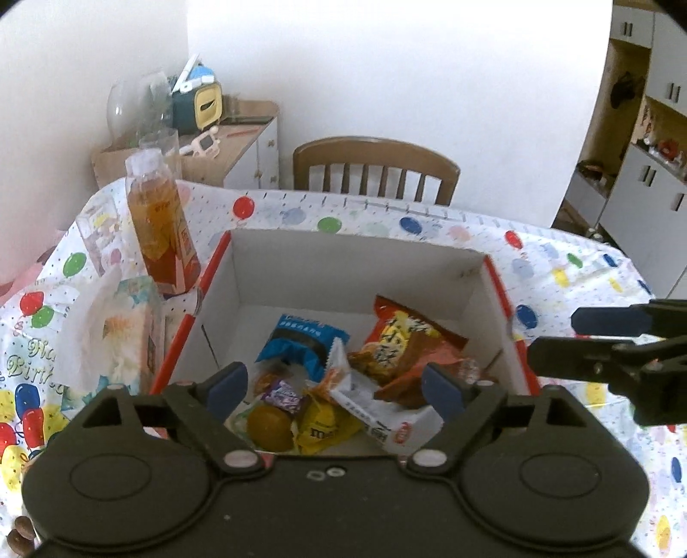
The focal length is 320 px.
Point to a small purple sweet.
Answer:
(286, 395)

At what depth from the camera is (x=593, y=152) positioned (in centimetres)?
206.9

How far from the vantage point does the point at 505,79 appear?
0.846 meters

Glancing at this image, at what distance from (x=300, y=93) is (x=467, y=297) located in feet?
3.166

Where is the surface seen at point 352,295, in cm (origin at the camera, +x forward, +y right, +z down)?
(35.5, 1.6, 0.4)

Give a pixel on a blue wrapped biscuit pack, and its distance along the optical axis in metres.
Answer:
[301,344], 0.293 metres

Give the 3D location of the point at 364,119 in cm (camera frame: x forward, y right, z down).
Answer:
(101.9, 9.5, -61.4)

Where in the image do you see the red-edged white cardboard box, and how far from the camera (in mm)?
(494,283), 284 mm

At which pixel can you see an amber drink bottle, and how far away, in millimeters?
(161, 223), 309 millimeters

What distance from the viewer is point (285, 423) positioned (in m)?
0.249

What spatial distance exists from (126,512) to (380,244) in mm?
300

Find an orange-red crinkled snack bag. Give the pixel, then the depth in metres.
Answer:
[399, 344], 0.276 metres

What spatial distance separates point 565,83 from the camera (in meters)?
0.793

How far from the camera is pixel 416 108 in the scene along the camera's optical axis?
976mm

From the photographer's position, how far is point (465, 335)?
13.67 inches

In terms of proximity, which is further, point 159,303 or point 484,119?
point 484,119

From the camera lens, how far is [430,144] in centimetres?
106.6

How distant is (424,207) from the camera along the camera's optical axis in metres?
0.572

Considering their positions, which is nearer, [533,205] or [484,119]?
[484,119]

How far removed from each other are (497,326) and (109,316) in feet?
1.170

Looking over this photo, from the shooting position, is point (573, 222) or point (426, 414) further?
point (573, 222)

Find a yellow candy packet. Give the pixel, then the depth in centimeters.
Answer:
(322,432), 24.8 centimeters

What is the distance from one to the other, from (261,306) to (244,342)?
5.3cm
